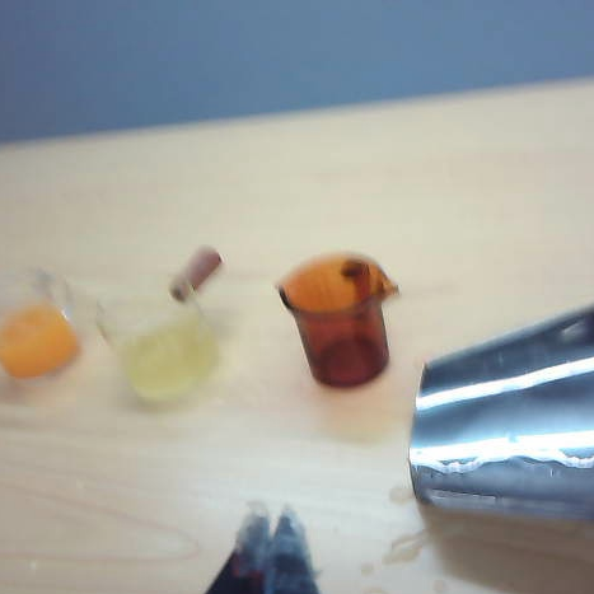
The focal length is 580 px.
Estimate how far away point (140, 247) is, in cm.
53.1
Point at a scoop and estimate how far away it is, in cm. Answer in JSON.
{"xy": [569, 407], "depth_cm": 27.5}
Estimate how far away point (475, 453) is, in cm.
27.4
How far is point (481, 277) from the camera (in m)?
0.398
